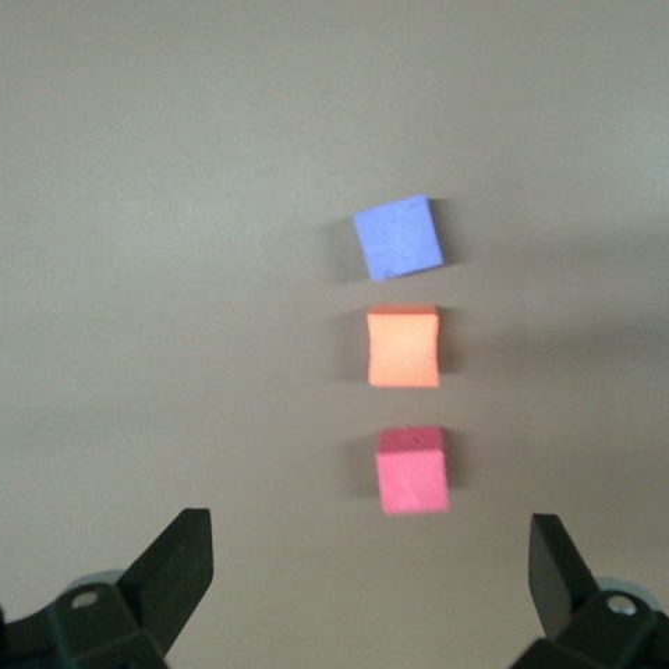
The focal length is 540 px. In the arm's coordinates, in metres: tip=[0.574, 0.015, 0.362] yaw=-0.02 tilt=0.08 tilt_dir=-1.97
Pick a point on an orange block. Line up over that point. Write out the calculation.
Orange block: at (403, 331)
Going straight down, the gripper lands at: (405, 351)
Offset right in the picture ≈ -0.001 m
Offset up in the picture ≈ 0.019 m
Picture right, in the arm's axes = (cos(yaw), sin(yaw)) = (cos(-0.02), sin(-0.02)) = (1.000, -0.020)
Picture up, in the arm's axes = (-sin(yaw), cos(yaw)) = (0.020, 1.000)
Move = offset right × picture right + offset up × picture up = -0.001 × (1.000, -0.020) + 0.019 × (0.020, 1.000) = (-0.001, 0.019) m
New position = tip + move = (0.574, 0.015) + (-0.001, 0.019) = (0.573, 0.034) m
Length of the move = √((-0.001)² + 0.019²) = 0.019 m
Already lined up (within 0.02 m)? 0.019 < 0.02, so yes
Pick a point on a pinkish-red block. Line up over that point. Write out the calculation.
Pinkish-red block: at (411, 477)
Going straight down, the gripper lands at: (405, 351)
Offset right in the picture ≈ 0.004 m
Offset up in the picture ≈ -0.115 m
Picture right, in the arm's axes = (cos(yaw), sin(yaw)) = (cos(-0.02), sin(-0.02)) = (1.000, -0.020)
Picture up, in the arm's axes = (-sin(yaw), cos(yaw)) = (0.020, 1.000)
Move = offset right × picture right + offset up × picture up = 0.004 × (1.000, -0.020) + (-0.115) × (0.020, 1.000) = (0.002, -0.115) m
New position = tip + move = (0.574, 0.015) + (0.002, -0.115) = (0.576, -0.100) m
Length of the move = √(0.002² + (-0.115)²) = 0.115 m
Already lined up (within 0.02 m)? 0.115 ≥ 0.02, so no
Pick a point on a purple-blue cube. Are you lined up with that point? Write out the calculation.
Purple-blue cube: at (396, 230)
Going straight down, the gripper lands at: (405, 351)
Offset right in the picture ≈ -0.005 m
Offset up in the picture ≈ 0.105 m
Picture right, in the arm's axes = (cos(yaw), sin(yaw)) = (cos(-0.02), sin(-0.02)) = (1.000, -0.020)
Picture up, in the arm's axes = (-sin(yaw), cos(yaw)) = (0.020, 1.000)
Move = offset right × picture right + offset up × picture up = -0.005 × (1.000, -0.020) + 0.105 × (0.020, 1.000) = (-0.003, 0.105) m
New position = tip + move = (0.574, 0.015) + (-0.003, 0.105) = (0.571, 0.120) m
Length of the move = √((-0.003)² + 0.105²) = 0.105 m
Lined up (within 0.02 m)? 0.105 ≥ 0.02, so no
